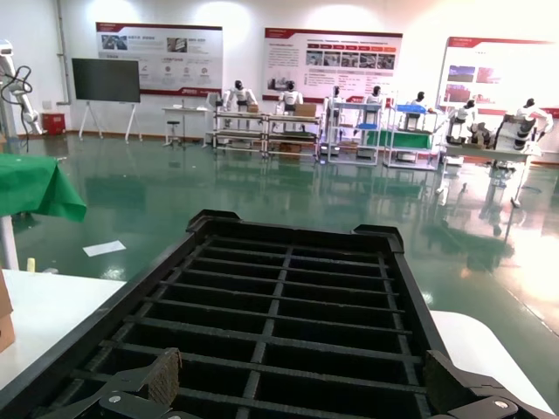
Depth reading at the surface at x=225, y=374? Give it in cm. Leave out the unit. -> 31
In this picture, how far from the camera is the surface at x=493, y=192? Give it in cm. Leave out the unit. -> 548
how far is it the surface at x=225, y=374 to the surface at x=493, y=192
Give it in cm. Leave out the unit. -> 625
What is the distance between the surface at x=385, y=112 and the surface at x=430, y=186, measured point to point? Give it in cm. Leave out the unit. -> 222
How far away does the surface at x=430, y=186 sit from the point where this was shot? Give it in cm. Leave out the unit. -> 565
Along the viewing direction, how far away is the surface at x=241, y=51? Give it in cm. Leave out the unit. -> 734
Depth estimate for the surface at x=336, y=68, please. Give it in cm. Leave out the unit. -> 720
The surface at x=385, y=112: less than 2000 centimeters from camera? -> Yes.
